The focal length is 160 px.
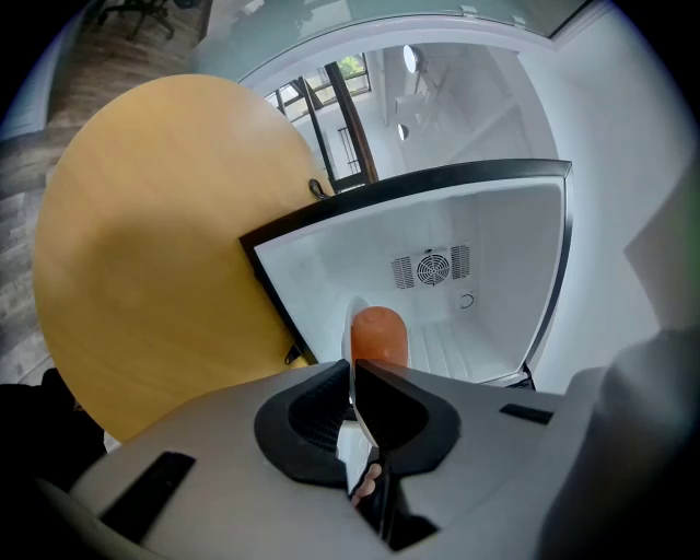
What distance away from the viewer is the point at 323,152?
2.540ft

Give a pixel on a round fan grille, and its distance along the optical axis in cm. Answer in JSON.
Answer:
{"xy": [430, 267], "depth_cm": 38.8}

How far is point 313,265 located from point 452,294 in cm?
37.1

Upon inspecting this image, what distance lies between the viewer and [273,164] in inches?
13.38

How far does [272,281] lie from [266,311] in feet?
0.222

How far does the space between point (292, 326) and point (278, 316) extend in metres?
0.042

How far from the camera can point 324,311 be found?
1.132 feet

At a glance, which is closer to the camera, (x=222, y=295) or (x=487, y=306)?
(x=222, y=295)

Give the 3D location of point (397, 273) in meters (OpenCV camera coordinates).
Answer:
(0.119, -0.013, 0.414)

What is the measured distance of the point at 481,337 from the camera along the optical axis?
34.8cm

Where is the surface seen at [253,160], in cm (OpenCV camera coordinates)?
(-20.7, -25.1, 27.3)

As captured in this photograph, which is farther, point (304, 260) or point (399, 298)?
point (399, 298)

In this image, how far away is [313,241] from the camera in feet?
1.169

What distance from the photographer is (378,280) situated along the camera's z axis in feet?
1.421

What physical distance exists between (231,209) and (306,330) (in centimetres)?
24.3

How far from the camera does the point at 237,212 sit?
234 millimetres

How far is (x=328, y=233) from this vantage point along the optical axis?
388 mm
